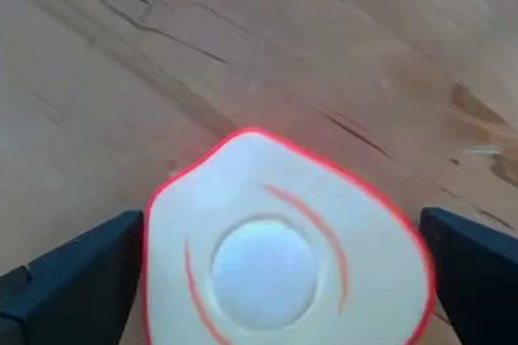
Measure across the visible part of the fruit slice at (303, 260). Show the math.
Physical size ≈ 6.5 cm
Opposite edges: (145, 260), (430, 260)
Apparent size = 430 − 145 = 285 px
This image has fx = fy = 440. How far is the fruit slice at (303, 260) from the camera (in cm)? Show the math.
Depth = focal length × physical size ÷ apparent size = 440 × 6.5 ÷ 285 = 10.0 cm
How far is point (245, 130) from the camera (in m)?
0.110
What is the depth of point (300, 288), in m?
0.095
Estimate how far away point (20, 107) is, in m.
0.110
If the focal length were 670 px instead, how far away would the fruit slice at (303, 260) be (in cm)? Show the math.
Depth = focal length × physical size ÷ apparent size = 670 × 6.5 ÷ 285 = 15.3 cm
